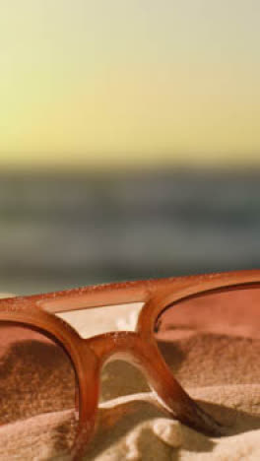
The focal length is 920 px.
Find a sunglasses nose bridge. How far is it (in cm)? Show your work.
Pixel: (114, 346)
Edges: (89, 347), (139, 344)
Apparent size = √((139 - 89)² + (347 - 344)²) = 50 px
True size ≈ 1.6 cm
Depth = focal length × true size / apparent size = 920 × 1.6 / 50 = 29.4 cm
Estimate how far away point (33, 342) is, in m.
0.30
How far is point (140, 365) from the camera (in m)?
0.30
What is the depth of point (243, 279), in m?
0.36
